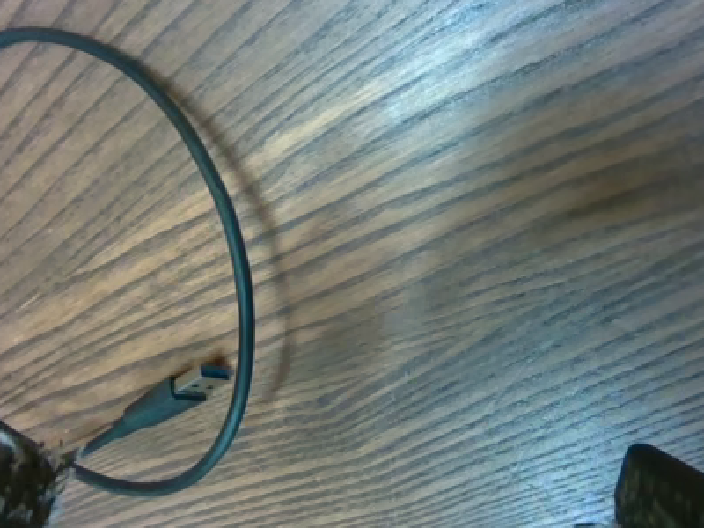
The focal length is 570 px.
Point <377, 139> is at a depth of 0.15 m.
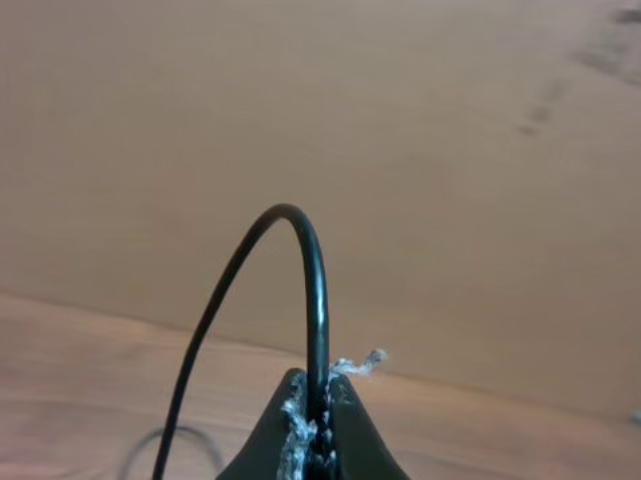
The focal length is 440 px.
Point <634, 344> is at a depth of 0.82 m.
